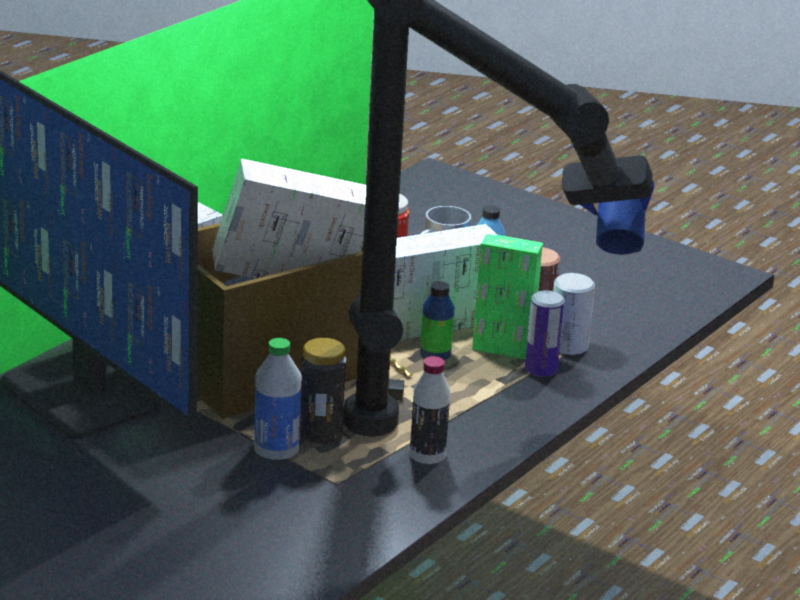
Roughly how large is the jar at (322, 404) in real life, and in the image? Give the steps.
Actual size ≈ 15.8 cm
Edges: (321, 443), (324, 338)
Apparent size = √((324 - 321)² + (443 - 338)²) = 105 px
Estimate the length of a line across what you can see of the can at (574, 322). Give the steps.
Actual size ≈ 13.4 cm
Edges: (574, 273), (574, 355)
Apparent size = 355 - 273 = 82 px
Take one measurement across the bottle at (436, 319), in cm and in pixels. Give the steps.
Actual size ≈ 5.0 cm
Edges: (422, 319), (453, 321)
Apparent size = √((453 - 422)² + (321 - 319)²) = 31 px
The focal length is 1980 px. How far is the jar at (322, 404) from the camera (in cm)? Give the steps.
Distance = focal length · actual size / apparent size = 1980 · 15.8 / 105 = 297.9 cm
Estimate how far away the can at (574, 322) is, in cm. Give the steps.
Distance = focal length · actual size / apparent size = 1980 · 13.4 / 82 = 323.6 cm
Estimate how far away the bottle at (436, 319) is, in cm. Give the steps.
Distance = focal length · actual size / apparent size = 1980 · 5.0 / 31 = 319.4 cm
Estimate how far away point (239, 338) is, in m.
2.948
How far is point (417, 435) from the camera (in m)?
2.902
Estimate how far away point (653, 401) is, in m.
4.347
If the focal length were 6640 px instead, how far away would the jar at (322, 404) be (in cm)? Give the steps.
Distance = focal length · actual size / apparent size = 6640 · 15.8 / 105 = 999.2 cm
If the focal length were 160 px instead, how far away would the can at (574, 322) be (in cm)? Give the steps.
Distance = focal length · actual size / apparent size = 160 · 13.4 / 82 = 26.1 cm
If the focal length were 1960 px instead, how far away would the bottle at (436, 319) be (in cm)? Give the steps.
Distance = focal length · actual size / apparent size = 1960 · 5.0 / 31 = 316.1 cm
